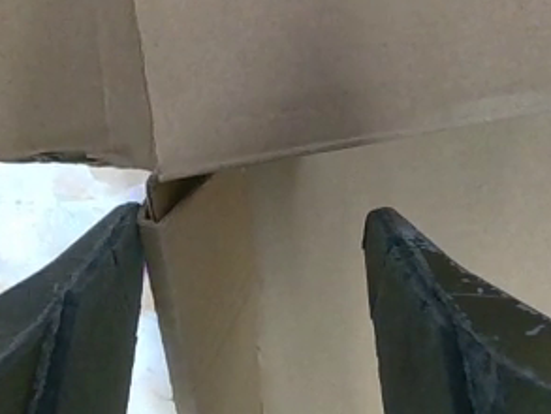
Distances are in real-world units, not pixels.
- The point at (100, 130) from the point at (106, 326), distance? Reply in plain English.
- I get 3.1 cm.
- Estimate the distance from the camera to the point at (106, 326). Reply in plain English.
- The camera is 11.2 cm from the point at (106, 326).
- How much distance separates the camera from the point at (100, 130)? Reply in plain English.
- About 11.8 cm.
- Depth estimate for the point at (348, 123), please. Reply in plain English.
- 11.9 cm from the camera.
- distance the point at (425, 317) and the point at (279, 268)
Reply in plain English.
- Best guess: 11.0 cm.
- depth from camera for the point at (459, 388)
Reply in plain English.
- I'd say 8.4 cm.
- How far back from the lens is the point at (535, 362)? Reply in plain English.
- 7.7 cm.
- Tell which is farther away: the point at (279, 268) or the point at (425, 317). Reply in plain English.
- Probably the point at (279, 268).
